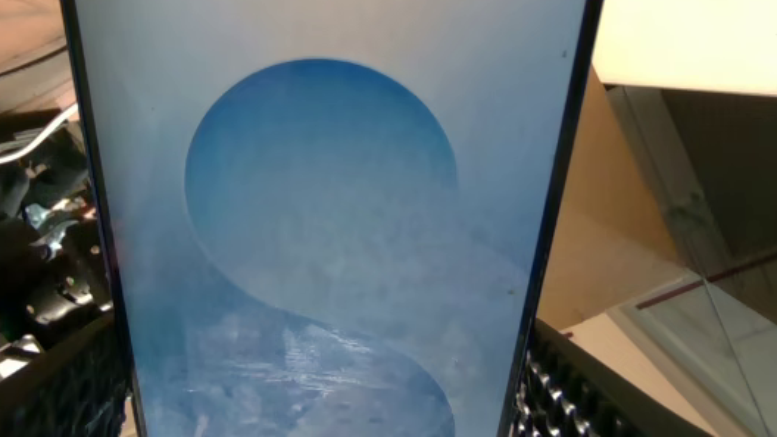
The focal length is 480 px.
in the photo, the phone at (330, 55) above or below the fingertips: above
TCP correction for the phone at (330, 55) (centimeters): right: 0.2, then up: 5.7
